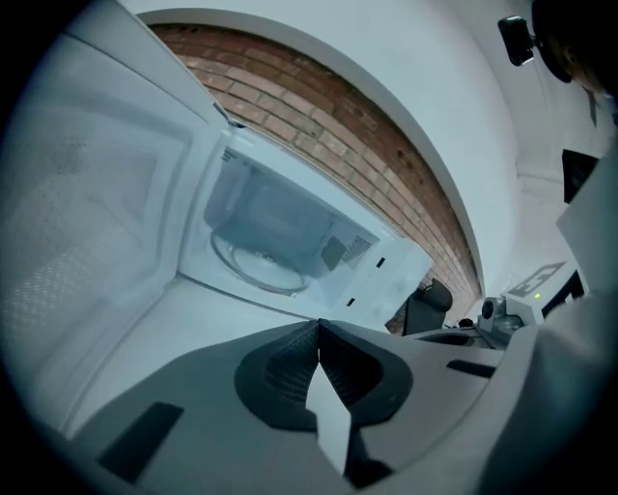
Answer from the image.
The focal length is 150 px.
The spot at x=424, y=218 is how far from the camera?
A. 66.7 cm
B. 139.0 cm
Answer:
A. 66.7 cm
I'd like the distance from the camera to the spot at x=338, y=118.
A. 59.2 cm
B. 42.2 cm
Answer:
B. 42.2 cm
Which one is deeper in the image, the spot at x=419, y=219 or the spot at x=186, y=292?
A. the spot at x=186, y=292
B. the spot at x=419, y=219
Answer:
B. the spot at x=419, y=219
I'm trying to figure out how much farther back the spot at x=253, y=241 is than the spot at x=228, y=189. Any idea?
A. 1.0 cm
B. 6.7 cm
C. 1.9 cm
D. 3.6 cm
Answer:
B. 6.7 cm
